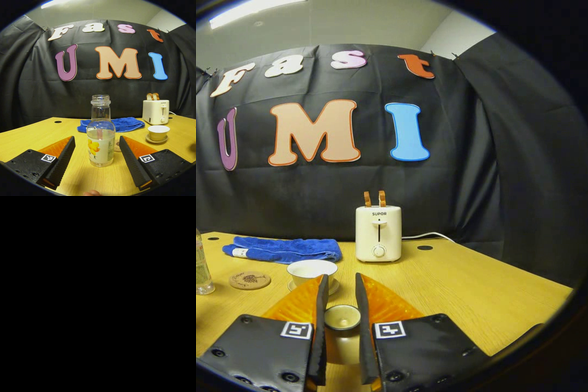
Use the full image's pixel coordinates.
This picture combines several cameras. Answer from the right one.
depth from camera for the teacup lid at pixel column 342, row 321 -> about 8.3 centimeters
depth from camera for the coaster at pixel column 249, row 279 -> about 23.3 centimeters
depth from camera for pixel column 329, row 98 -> about 63.7 centimeters
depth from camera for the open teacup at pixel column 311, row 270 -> about 26.3 centimeters
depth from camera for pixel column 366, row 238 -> about 45.5 centimeters
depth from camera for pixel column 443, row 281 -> about 32.7 centimeters
